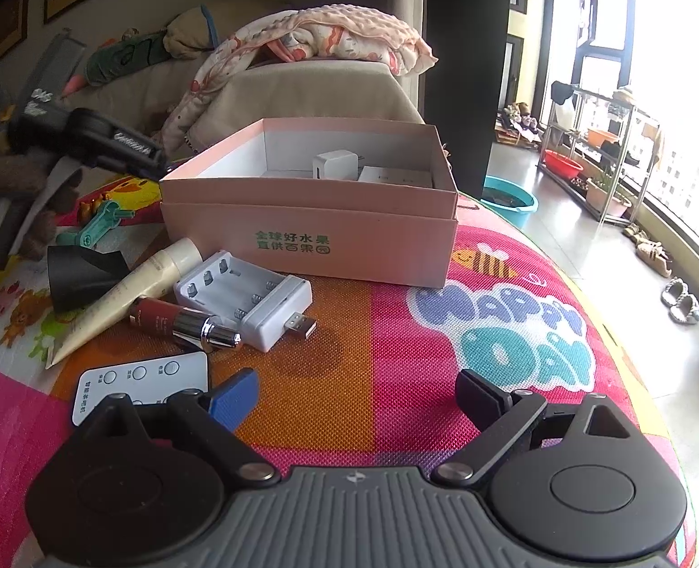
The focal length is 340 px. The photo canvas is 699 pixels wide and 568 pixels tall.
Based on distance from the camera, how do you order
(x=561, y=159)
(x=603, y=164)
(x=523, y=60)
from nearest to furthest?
(x=603, y=164)
(x=561, y=159)
(x=523, y=60)

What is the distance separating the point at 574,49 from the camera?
1941 millimetres

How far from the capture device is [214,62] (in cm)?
48.2

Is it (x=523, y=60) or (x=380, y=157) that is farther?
(x=523, y=60)

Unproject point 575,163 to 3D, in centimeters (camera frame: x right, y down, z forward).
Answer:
(170.7, -93.2, 202.4)

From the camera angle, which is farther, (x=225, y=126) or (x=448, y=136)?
(x=448, y=136)

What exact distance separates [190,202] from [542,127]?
3495 millimetres

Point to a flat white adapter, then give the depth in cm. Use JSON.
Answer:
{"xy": [393, 175], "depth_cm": 31.3}

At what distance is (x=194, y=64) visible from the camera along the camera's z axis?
34.79 inches

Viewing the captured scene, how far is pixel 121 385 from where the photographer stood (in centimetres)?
14.6

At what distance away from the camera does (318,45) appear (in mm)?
433

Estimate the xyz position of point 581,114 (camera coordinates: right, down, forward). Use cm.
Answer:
(175.7, -131.5, 187.6)

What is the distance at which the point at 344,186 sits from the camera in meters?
0.187

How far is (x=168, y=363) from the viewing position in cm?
16.2

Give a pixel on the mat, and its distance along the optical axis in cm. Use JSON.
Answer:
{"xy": [396, 330], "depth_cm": 19.0}

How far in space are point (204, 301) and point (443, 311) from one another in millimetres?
147

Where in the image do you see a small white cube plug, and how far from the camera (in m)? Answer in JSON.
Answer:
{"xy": [335, 166], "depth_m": 0.331}

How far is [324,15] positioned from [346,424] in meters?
0.540

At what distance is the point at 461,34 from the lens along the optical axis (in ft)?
2.436

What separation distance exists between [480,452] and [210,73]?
65.1 centimetres
